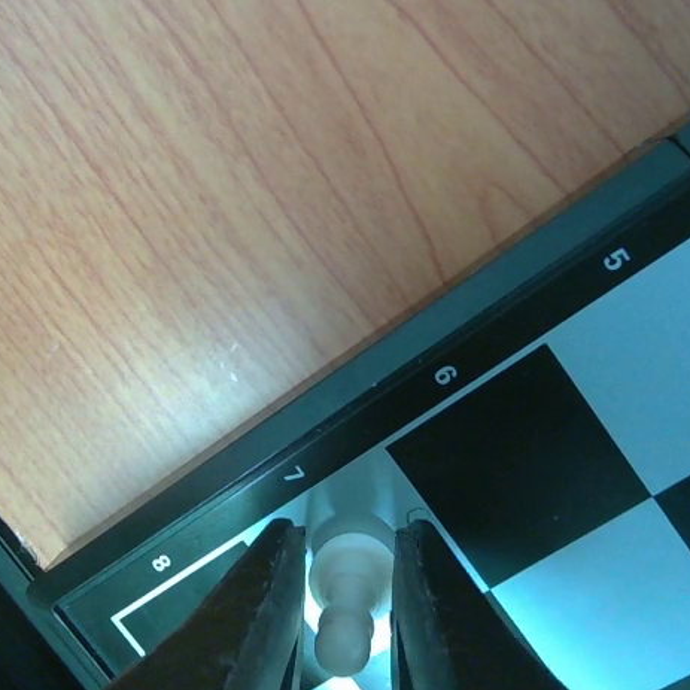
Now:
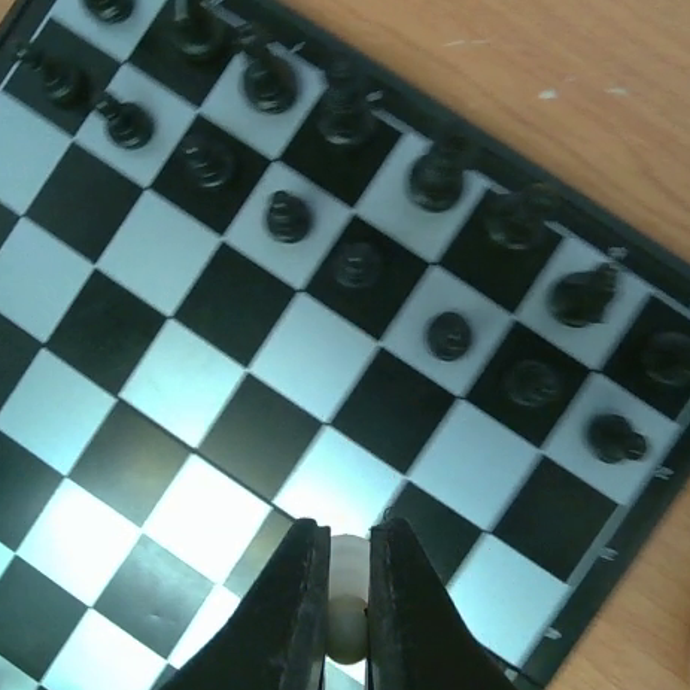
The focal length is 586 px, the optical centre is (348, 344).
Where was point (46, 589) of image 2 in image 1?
out of view
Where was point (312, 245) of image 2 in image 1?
out of view
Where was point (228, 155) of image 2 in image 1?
out of view
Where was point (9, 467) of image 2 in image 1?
out of view
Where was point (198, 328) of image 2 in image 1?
out of view
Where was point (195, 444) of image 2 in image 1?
out of view
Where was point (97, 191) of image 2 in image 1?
out of view
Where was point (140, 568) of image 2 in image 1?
out of view
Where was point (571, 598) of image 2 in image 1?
out of view
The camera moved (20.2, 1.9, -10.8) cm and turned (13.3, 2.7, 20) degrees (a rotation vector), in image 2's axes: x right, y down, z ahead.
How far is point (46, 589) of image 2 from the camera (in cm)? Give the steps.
In image 1: out of view, so can't triangulate
Depth ≈ 19.5 cm
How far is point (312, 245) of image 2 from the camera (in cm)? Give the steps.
In image 1: out of view, so can't triangulate
Depth ≈ 19.3 cm
